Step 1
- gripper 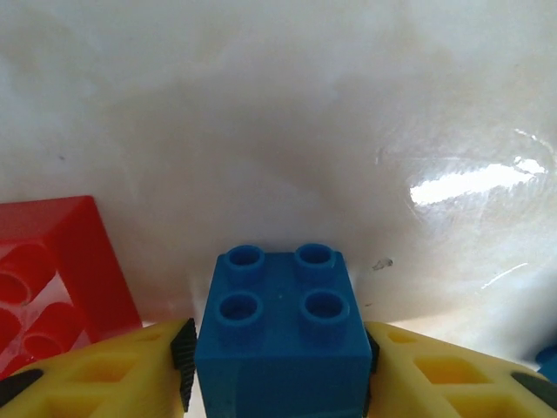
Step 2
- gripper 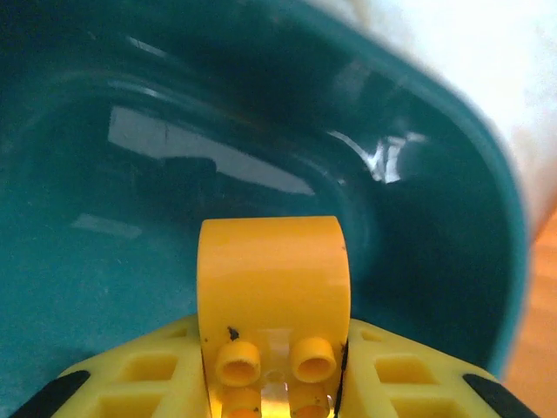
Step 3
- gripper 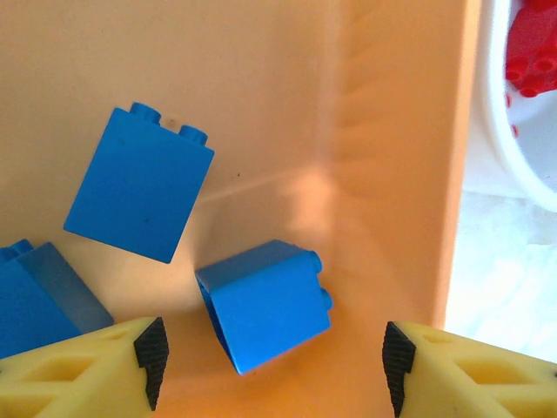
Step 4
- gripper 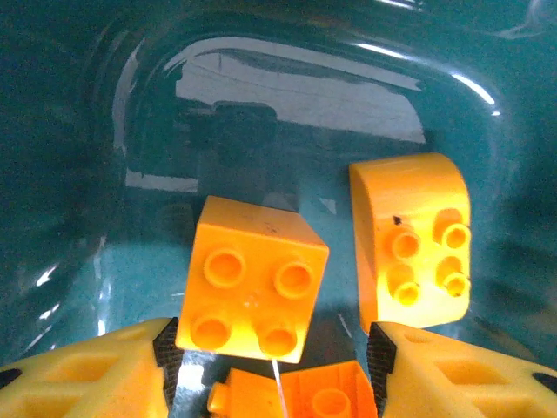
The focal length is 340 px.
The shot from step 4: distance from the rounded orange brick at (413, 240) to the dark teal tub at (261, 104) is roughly 6.4 centimeters
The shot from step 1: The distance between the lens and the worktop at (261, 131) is 7.3 centimeters.
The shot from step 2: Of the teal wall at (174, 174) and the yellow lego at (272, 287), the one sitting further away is the teal wall.
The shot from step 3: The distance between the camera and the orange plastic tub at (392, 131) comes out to 13.3 centimeters.
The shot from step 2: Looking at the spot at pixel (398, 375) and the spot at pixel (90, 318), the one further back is the spot at pixel (90, 318).
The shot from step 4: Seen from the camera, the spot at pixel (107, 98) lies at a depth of 10.1 centimeters.
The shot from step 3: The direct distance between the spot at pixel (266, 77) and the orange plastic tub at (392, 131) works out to 5.7 centimeters.
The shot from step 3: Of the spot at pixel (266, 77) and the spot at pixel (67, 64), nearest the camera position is the spot at pixel (67, 64).
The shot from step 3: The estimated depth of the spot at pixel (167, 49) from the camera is 13.1 centimeters.
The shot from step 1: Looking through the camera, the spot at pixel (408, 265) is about 8.9 centimeters away.
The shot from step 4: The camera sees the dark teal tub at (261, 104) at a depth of 11.0 centimeters.
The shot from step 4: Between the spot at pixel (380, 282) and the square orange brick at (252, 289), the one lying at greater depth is the spot at pixel (380, 282).
